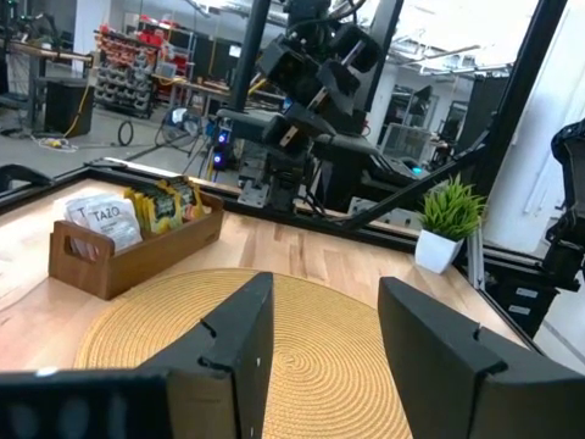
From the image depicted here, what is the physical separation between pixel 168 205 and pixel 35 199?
15.5cm

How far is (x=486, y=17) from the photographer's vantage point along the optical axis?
135.77 inches

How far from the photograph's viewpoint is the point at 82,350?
0.274 metres

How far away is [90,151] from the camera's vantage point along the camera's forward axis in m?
2.907

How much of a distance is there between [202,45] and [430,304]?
4.114 meters

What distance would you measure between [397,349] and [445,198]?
2.029ft

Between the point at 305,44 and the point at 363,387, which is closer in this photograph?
the point at 363,387

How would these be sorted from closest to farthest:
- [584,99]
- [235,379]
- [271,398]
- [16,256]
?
[235,379] → [271,398] → [16,256] → [584,99]

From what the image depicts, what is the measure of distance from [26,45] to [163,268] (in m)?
3.796

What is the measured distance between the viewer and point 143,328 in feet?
1.009

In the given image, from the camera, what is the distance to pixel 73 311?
0.306 meters

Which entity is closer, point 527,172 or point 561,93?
point 561,93

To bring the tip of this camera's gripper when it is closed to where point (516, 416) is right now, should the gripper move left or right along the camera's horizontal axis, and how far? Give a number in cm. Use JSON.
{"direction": "right", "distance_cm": 1.8}

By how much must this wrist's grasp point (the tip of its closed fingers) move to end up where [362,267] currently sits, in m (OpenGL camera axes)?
(0.076, -0.040, -0.381)

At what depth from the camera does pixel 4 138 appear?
2.723 m

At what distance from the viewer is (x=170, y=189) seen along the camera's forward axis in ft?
1.503

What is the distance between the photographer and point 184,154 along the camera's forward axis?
323.0cm

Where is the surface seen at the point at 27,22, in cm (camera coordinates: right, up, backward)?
(-222.3, 165.0, -330.6)

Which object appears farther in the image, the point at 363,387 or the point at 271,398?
the point at 363,387

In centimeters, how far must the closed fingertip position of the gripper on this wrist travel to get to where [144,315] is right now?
25.5

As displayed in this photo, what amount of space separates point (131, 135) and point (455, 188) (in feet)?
10.639

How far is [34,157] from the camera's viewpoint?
257.0cm

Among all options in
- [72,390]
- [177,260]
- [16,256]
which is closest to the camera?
[72,390]

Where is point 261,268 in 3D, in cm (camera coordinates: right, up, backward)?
(-3.4, -5.4, -43.2)

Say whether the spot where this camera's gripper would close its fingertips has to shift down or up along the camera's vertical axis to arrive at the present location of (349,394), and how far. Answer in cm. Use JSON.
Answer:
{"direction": "down", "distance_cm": 11.3}

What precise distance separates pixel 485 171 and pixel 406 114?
10.689 feet

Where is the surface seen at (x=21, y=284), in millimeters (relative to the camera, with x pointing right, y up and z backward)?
(-220, -53, -319)
